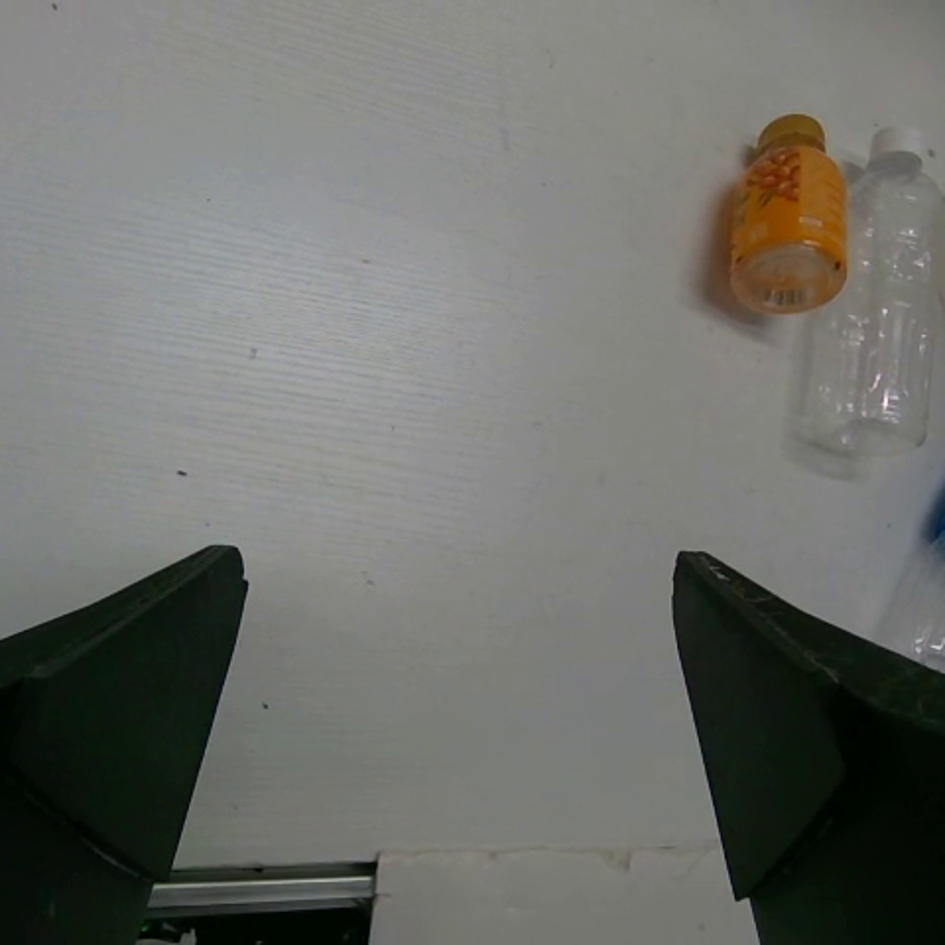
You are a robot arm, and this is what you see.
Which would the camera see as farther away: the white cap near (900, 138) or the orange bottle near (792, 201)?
white cap
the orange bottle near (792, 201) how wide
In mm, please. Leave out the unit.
58
